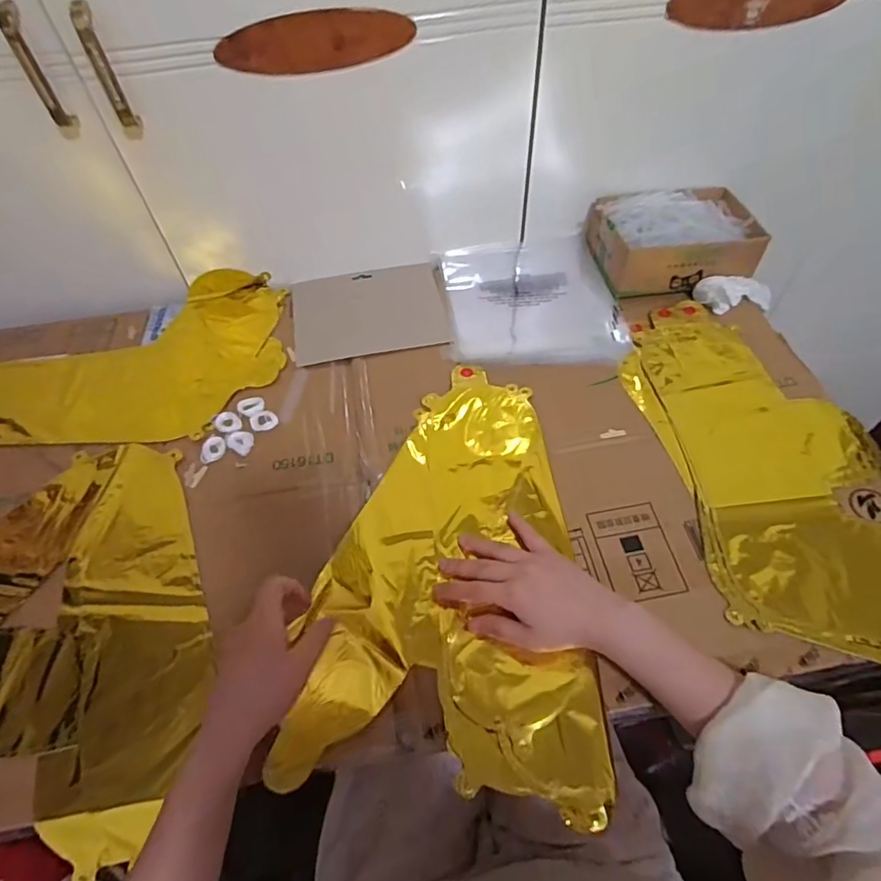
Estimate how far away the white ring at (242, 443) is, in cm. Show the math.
Edges: (226, 443), (253, 443)
Actual size: about 2.9 cm
Apparent size = 253 - 226 = 27 px
Focal length: about 540 px
Depth = focal length * actual size / apparent size = 540 * 2.9 / 27 = 58.0 cm
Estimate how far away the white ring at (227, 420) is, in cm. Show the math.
Edges: (213, 423), (242, 423)
Actual size: about 3.2 cm
Apparent size = 242 - 213 = 29 px
Depth = focal length * actual size / apparent size = 540 * 3.2 / 29 = 59.6 cm
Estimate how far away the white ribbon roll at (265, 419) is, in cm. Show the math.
Edges: (250, 427), (277, 416)
Actual size: about 3.1 cm
Apparent size = sqrt((277 - 250)^2 + (427 - 416)^2) = 29 px
Depth = focal length * actual size / apparent size = 540 * 3.1 / 29 = 57.7 cm
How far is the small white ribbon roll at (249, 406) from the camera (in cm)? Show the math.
Edges: (236, 411), (264, 400)
Actual size: about 3.3 cm
Apparent size = sqrt((264 - 236)^2 + (411 - 400)^2) = 30 px
Depth = focal length * actual size / apparent size = 540 * 3.3 / 30 = 59.4 cm
